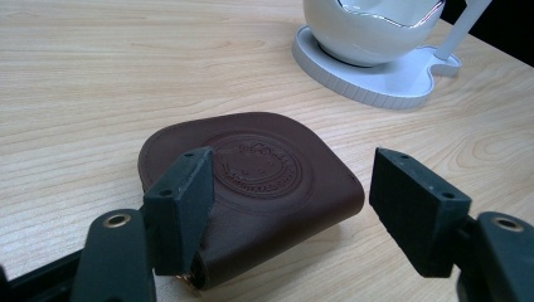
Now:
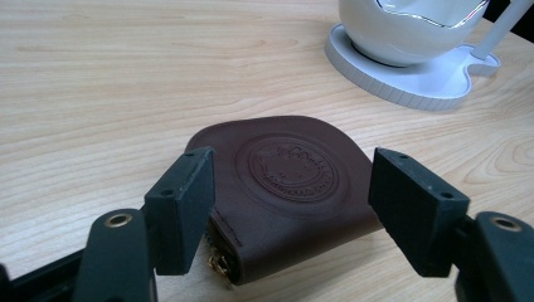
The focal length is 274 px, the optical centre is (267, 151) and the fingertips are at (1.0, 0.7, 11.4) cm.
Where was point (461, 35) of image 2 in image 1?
[421, 35]
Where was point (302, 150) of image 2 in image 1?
[265, 146]
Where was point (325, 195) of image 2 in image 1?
[289, 189]
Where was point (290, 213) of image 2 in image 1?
[253, 210]
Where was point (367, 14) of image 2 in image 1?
[330, 14]
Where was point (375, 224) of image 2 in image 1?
[342, 214]
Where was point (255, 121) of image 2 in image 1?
[215, 120]
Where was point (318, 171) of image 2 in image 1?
[281, 166]
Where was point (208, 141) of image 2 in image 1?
[165, 142]
